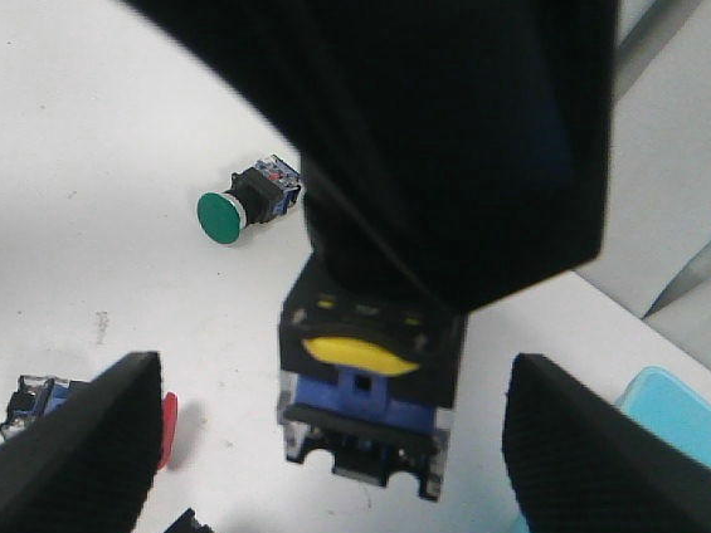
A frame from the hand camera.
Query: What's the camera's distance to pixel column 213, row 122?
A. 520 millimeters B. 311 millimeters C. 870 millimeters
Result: A
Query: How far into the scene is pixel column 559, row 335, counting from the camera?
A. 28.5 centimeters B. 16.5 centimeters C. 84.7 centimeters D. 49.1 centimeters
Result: D
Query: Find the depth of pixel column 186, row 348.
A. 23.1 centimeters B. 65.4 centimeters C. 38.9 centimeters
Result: C
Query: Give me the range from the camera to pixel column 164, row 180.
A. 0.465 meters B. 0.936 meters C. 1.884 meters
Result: A
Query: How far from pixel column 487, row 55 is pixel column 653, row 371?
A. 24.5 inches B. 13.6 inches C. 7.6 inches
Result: B
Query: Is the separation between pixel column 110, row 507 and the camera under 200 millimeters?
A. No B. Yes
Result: B
